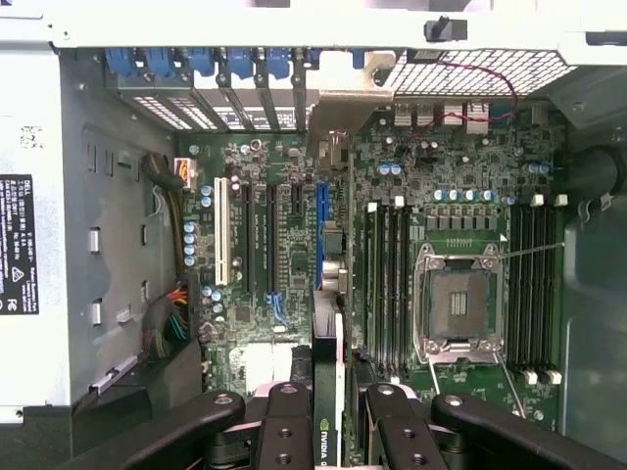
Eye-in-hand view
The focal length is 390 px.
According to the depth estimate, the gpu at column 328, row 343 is 13.0 centimetres from the camera.
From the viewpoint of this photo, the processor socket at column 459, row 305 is 32.7 centimetres away.
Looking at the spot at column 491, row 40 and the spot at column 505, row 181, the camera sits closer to the spot at column 491, row 40.
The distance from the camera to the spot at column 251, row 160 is 32.0 centimetres.
